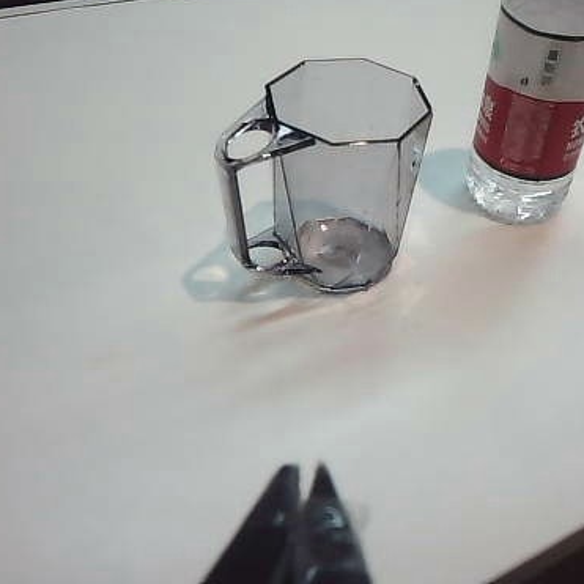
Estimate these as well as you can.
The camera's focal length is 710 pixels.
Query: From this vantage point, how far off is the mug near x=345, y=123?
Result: 37.0 cm, roughly.
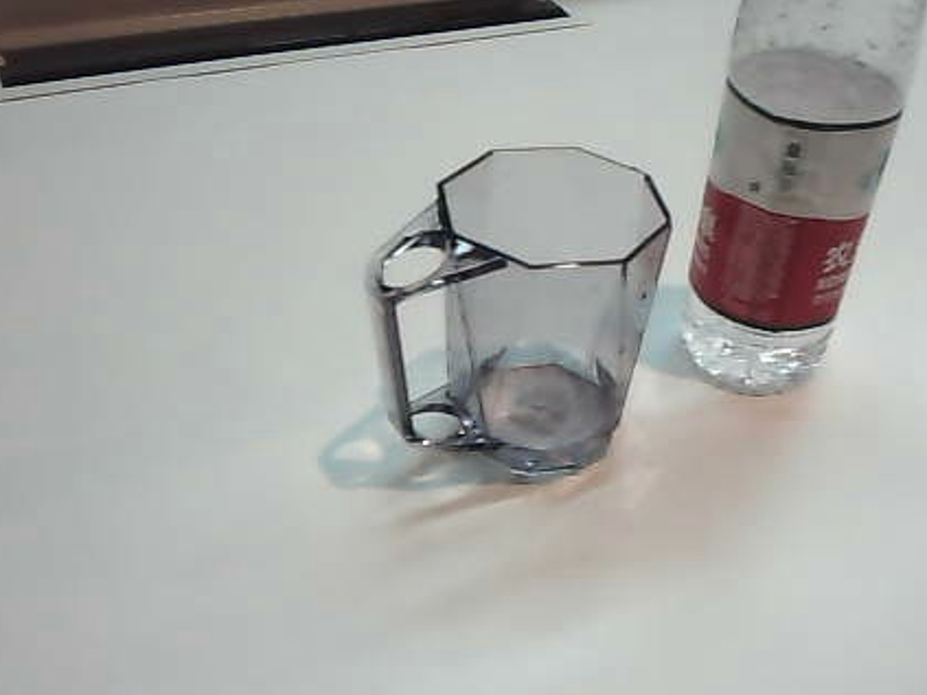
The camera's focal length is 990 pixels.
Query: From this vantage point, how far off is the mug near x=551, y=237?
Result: 36.8 cm, roughly.
